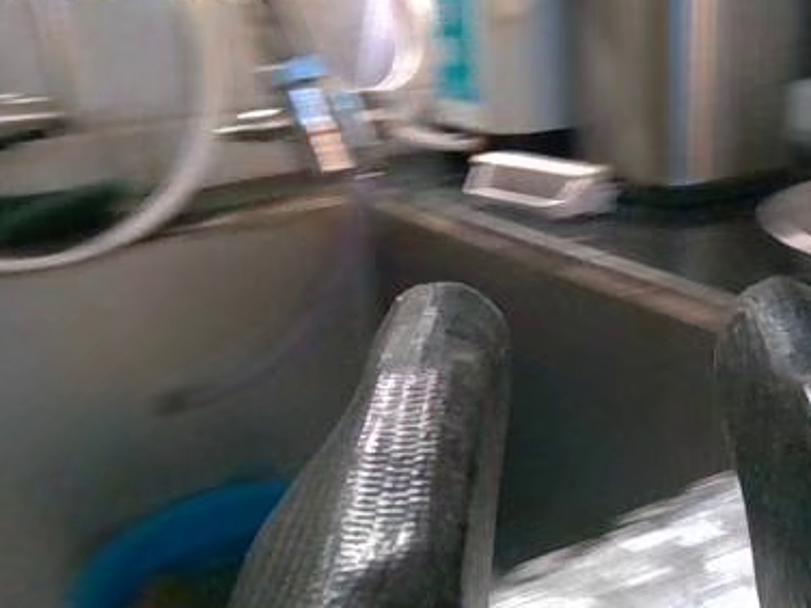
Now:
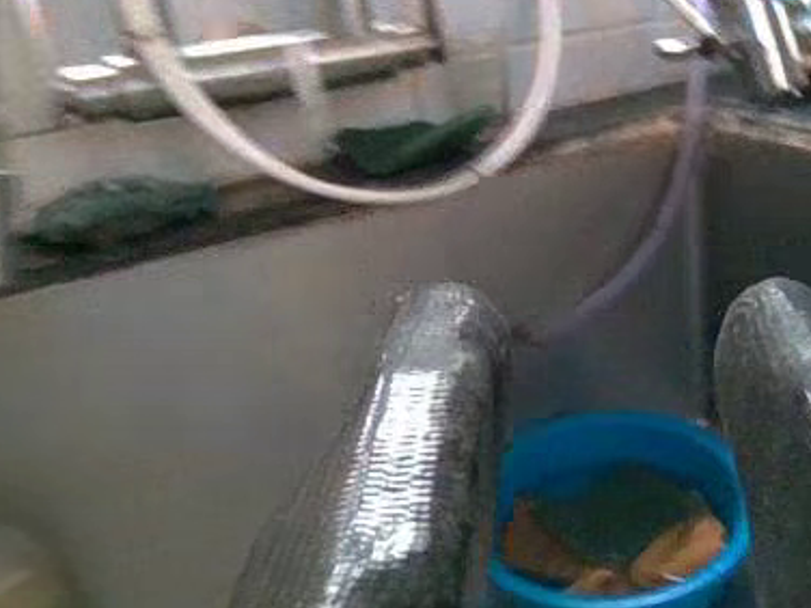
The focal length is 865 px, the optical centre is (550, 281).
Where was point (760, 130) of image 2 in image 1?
[402, 208]
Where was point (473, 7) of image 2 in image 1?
[122, 81]
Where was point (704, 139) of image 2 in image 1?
[365, 214]
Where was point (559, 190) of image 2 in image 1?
[206, 261]
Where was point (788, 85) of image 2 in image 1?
[344, 167]
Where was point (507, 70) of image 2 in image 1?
[153, 143]
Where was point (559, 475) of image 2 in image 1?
[202, 548]
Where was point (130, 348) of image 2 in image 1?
out of view
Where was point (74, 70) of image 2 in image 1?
out of view
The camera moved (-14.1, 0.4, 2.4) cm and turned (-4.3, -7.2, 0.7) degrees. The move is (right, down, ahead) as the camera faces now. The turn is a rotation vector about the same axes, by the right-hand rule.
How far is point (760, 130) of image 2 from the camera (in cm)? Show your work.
Same point in image 1: (402, 208)
Lens distortion: small
Without the rotation = (402, 208) rotated by (4.3, 7.2, -0.7) degrees = (510, 145)
Shift in x = 510 − 760 = -250 px
Pixels from centre = 510 − 550 = -40 px
Depth = (focal length × move right − pixels from centre × move ahead) / shift = (865 × (-14.1) − (-40) × 2.4) / (-250) = (-12196.5 − (-96)) / (-250) = -12100.5 / (-250) = 48.4 cm
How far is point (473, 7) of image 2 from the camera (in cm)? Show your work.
Same point in image 1: (122, 81)
Lens distortion: small
Without the rotation = (122, 81) rotated by (4.3, 7.2, -0.7) degrees = (241, 28)
Shift in x = 241 − 473 = -232 px
Pixels from centre = 241 − 550 = -309 px
Depth = (focal length × move right − pixels from centre × move ahead) / shift = (865 × (-14.1) − (-309) × 2.4) / (-232) = (-12196.5 − (-741.6)) / (-232) = -11454.9 / (-232) = 49.4 cm
